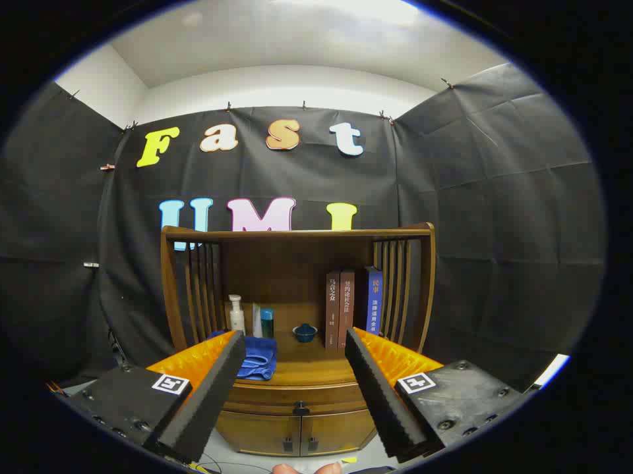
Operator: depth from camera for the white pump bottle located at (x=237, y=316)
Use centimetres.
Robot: 56.4
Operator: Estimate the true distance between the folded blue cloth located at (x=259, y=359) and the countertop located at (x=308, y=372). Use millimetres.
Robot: 128
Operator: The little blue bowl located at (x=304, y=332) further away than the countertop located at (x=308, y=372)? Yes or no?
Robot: yes
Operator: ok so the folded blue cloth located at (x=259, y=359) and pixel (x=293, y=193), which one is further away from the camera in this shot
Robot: pixel (x=293, y=193)
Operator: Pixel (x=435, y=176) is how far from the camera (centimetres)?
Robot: 98.9
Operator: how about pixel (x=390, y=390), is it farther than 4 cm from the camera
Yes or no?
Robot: yes
